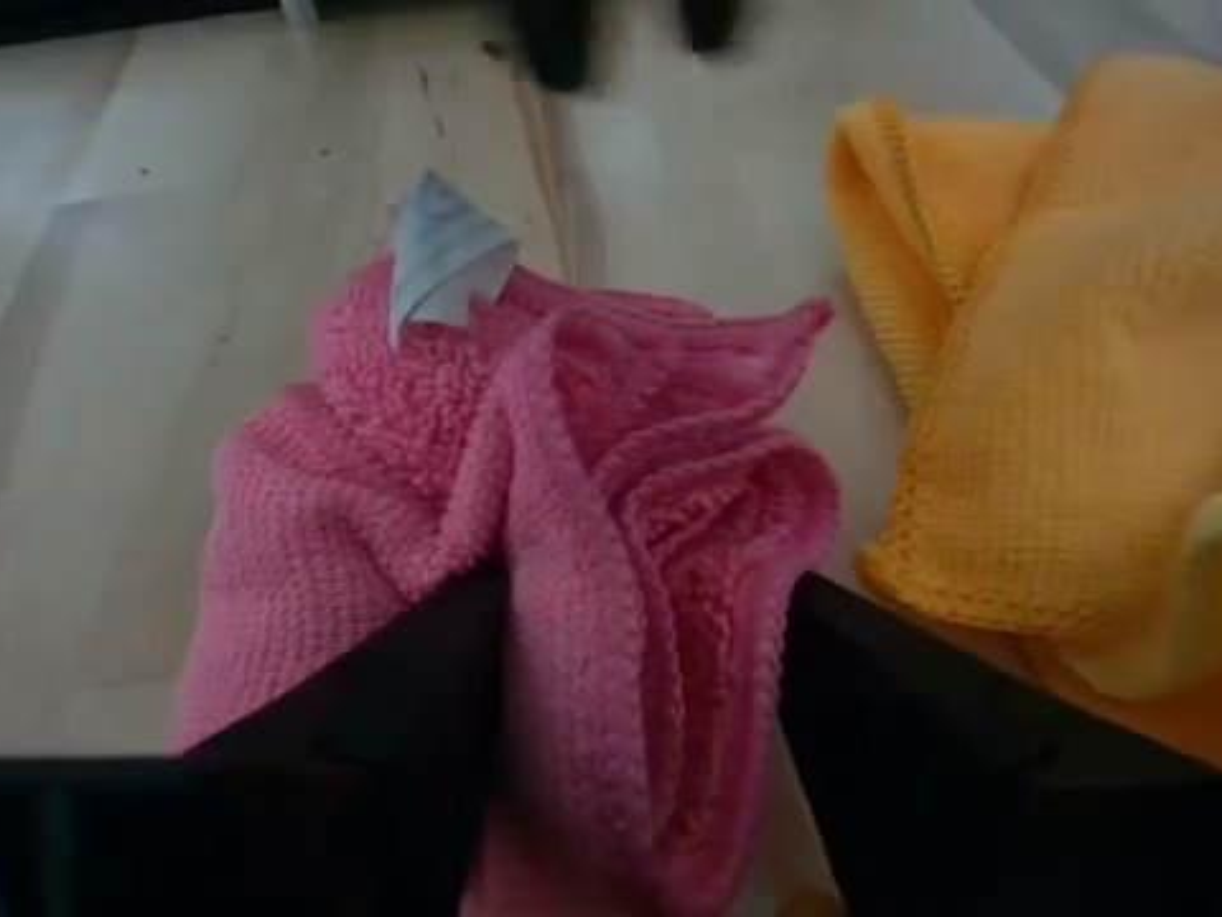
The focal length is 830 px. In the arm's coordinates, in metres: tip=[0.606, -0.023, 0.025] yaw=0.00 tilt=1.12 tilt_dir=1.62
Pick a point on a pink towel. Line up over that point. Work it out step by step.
Pink towel: at (518, 551)
Spot straight below the gripper: (652, 609)
Error right in the image ≈ -0.015 m
Error up in the image ≈ -0.005 m, after correcting for the viewing angle (in raw pixels, the point is above the landing spot)
Image right, in the arm's axes = (cos(yaw), sin(yaw)) = (cos(0.00), sin(0.00)) = (1.000, 0.000)
Image up, in the arm's axes = (-sin(yaw), cos(yaw)) = (0.000, 1.000)
Move = error right · image right + error up · image up = -0.015 · (1.000, 0.000) + (-0.005) · (0.000, 1.000) = (-0.015, -0.005) m
Target = tip + move = (0.606, -0.023) + (-0.015, -0.005) = (0.591, -0.028) m
Distance to move = √((-0.015)² + (-0.005)²) = 0.016 m
Lined up to begin with (within 0.02 m)? 0.016 < 0.02, so yes
